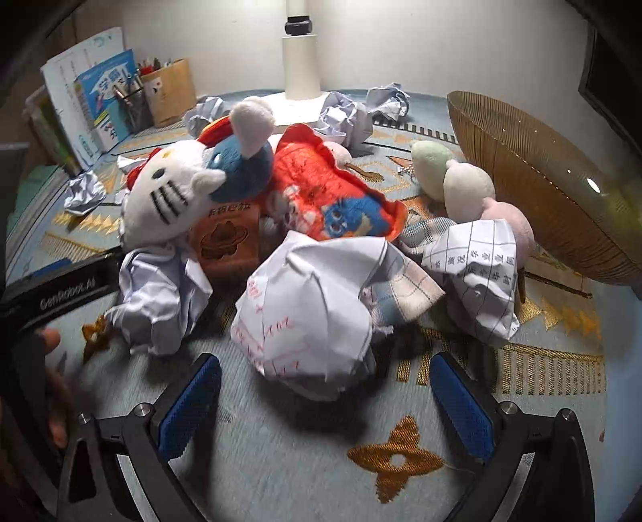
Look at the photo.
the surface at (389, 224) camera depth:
11.2 centimeters
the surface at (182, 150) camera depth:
8.9 centimeters
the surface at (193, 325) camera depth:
10.4 centimeters
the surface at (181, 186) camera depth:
8.5 centimeters
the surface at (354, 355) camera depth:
6.5 centimeters
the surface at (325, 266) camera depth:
7.5 centimeters
